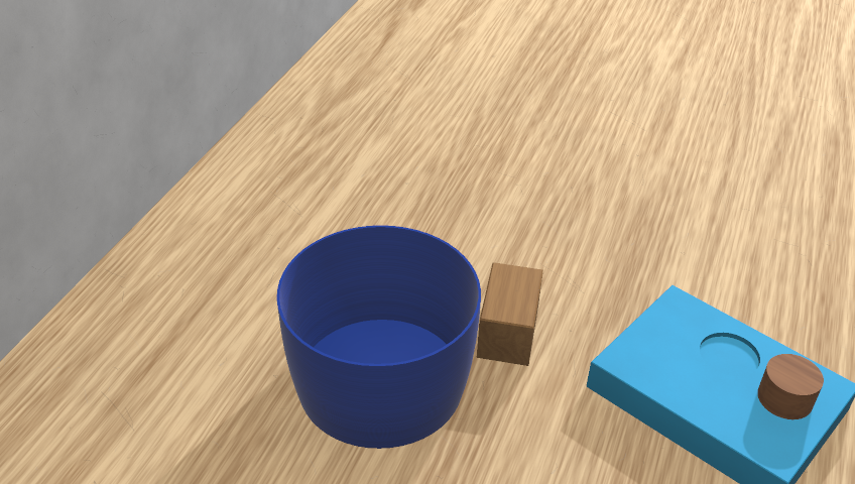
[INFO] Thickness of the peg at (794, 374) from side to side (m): 0.031
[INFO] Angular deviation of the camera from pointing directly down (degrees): 50
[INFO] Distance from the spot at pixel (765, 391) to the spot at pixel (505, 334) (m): 0.153
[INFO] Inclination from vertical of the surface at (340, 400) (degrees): 4
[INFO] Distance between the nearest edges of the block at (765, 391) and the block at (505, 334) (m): 0.038
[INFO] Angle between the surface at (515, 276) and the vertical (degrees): 90
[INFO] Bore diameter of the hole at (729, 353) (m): 0.036
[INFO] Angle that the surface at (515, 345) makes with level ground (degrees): 90
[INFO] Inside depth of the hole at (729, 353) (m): 0.004
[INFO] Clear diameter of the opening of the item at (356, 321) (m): 0.112
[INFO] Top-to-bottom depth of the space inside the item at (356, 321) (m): 0.074
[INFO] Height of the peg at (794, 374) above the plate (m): 0.021
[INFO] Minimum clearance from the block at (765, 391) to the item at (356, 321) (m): 0.072
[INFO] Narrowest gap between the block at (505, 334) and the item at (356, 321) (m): 0.007
